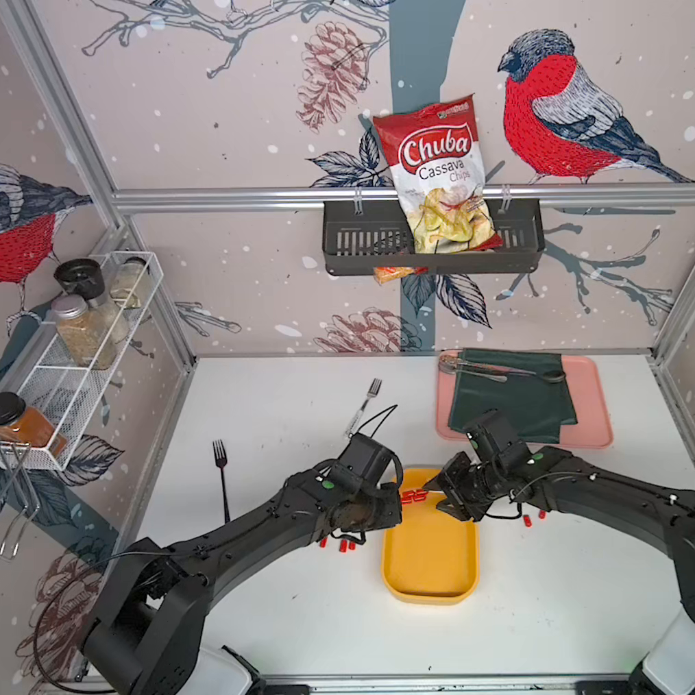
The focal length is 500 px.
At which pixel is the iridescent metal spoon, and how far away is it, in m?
(452, 364), 1.205 m
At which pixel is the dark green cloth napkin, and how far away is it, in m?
(491, 388), 1.168 m
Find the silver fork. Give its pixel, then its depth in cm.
(374, 390), 115.8 cm
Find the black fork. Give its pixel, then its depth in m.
(218, 447), 1.051 m
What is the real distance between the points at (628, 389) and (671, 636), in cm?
69.3
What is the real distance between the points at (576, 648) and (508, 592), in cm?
13.1
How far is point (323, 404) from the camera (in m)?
1.13
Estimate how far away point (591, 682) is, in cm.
76.5
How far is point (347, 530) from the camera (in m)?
0.79
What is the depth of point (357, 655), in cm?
81.5
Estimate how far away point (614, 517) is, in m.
0.56
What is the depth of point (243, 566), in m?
0.49
